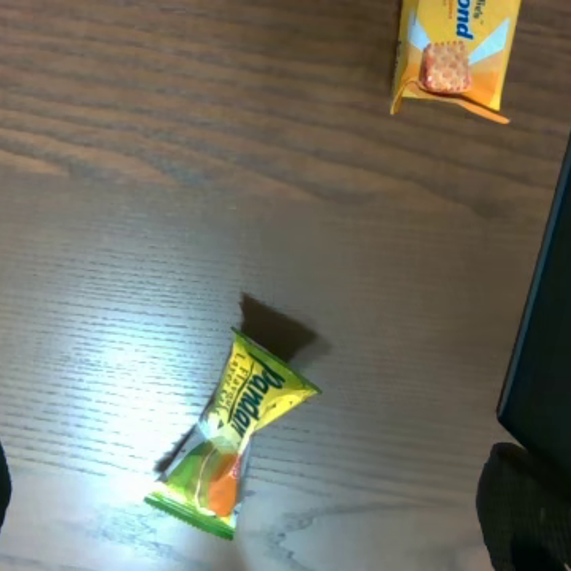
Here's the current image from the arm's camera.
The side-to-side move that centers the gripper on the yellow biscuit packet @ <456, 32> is 9.9 centimetres right.
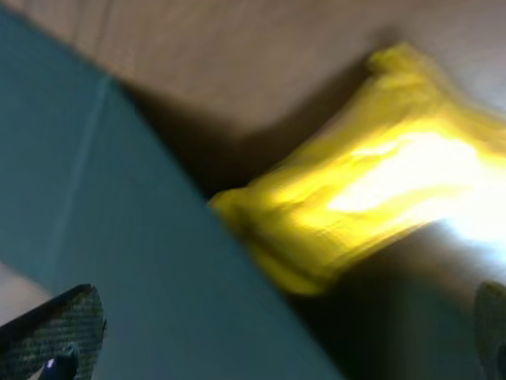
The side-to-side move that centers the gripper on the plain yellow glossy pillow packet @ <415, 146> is 5.1 centimetres right.
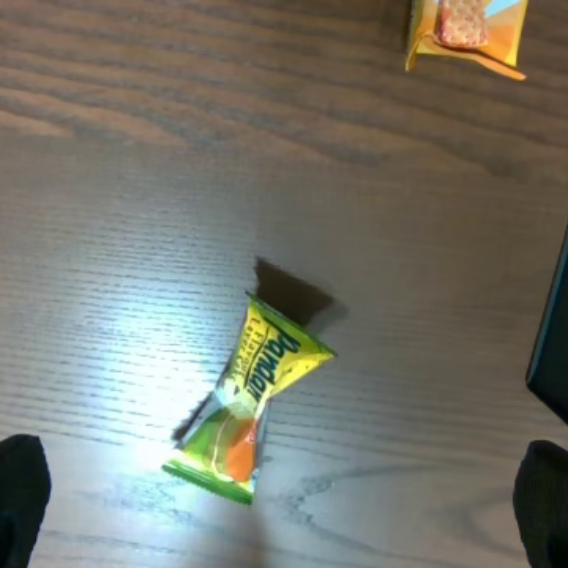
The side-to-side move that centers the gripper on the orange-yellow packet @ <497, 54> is 10.3 centimetres right.
